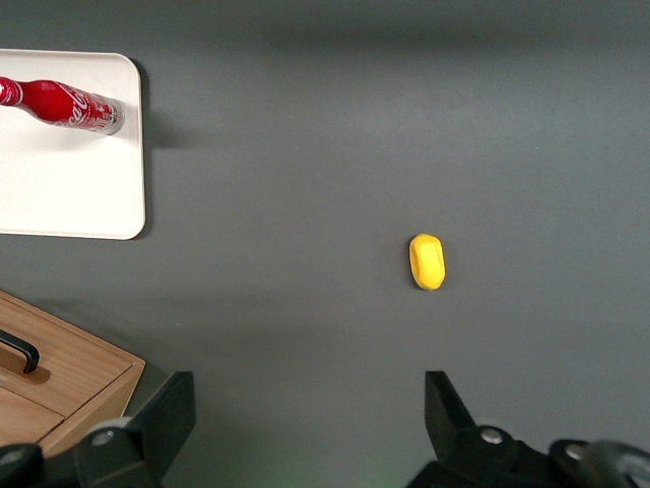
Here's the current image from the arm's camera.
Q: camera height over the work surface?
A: 58.8 cm
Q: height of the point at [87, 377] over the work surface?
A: 9.3 cm
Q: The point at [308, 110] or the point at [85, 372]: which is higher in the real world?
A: the point at [85, 372]
